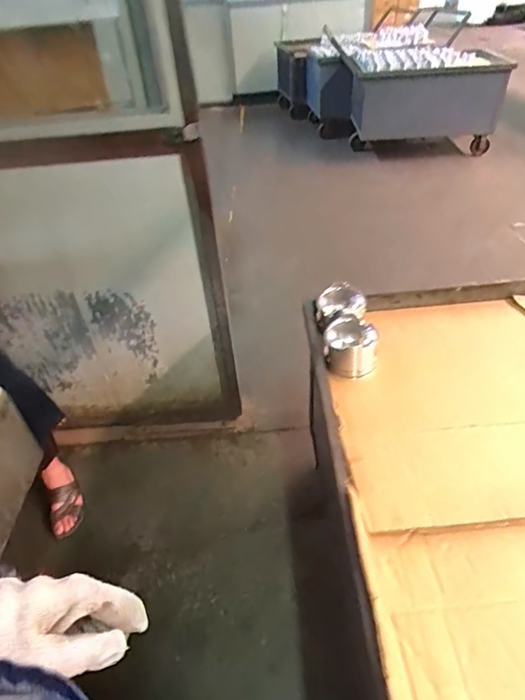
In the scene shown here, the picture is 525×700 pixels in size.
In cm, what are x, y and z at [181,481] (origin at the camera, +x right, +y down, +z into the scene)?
(-28.4, 45.9, 154.7)

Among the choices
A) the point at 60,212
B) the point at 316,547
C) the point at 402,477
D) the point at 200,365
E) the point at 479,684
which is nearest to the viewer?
the point at 479,684

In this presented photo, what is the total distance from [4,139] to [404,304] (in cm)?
100.1

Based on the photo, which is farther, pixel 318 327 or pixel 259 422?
pixel 259 422

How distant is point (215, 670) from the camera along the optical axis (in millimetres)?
1094

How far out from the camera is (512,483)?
2.445 ft

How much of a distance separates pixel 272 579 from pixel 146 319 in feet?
2.801

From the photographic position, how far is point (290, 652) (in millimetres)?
1115

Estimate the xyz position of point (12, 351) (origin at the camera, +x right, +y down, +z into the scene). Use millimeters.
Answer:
(-822, 5, 1453)

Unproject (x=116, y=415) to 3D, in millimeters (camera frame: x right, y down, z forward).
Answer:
(-559, 250, 1691)

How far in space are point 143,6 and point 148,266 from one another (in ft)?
2.148

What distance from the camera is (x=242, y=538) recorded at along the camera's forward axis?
1.373 meters

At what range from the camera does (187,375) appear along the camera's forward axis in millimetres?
1577

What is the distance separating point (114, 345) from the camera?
1.455m

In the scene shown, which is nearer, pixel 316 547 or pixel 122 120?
pixel 122 120

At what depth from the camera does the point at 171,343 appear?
4.825 feet

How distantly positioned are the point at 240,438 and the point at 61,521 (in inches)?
25.25

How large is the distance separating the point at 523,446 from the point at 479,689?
40.1 centimetres

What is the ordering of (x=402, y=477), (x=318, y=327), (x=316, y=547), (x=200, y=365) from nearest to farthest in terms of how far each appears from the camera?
(x=402, y=477)
(x=318, y=327)
(x=316, y=547)
(x=200, y=365)

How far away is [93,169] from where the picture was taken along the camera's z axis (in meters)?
1.121

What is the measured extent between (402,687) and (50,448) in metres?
1.182

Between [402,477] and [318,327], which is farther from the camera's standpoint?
[318,327]

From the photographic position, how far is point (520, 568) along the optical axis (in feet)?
2.083
